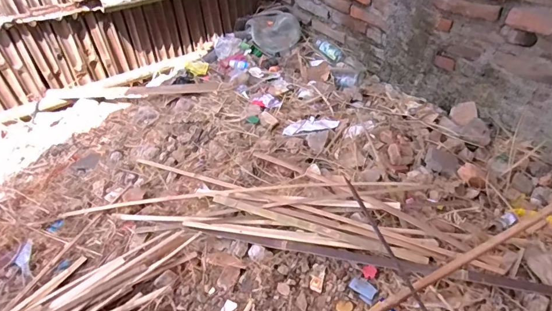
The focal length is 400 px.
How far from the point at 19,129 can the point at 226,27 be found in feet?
2.95

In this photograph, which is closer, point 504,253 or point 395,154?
point 504,253

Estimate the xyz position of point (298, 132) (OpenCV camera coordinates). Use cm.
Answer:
(7.8, -7.7, 132.1)

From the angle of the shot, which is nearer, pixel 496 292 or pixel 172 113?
pixel 496 292

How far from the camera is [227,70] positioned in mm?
1641

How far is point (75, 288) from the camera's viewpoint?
0.95 metres

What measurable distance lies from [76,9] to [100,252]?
0.84 metres

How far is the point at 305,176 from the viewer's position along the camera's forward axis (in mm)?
1135

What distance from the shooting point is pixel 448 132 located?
1258mm

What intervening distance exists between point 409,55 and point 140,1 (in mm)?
998

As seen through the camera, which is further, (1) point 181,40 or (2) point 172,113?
(1) point 181,40

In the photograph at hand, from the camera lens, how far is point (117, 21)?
1.52m

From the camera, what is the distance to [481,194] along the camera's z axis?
1.06 m

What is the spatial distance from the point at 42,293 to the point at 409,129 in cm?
111.4

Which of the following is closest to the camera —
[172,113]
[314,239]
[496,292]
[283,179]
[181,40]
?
[496,292]

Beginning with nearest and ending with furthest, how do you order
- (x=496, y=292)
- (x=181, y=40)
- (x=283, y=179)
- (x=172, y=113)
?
(x=496, y=292)
(x=283, y=179)
(x=172, y=113)
(x=181, y=40)

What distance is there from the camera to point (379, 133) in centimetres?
125.6

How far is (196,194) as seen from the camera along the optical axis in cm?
112.8

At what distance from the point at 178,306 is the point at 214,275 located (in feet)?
0.34

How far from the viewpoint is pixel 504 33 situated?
3.832 ft

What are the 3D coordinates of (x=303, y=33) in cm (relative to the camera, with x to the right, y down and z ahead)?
(12.6, -55.0, 178.6)

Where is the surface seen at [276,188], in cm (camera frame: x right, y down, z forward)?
(0.4, 9.4, 112.5)

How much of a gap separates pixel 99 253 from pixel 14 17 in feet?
2.75
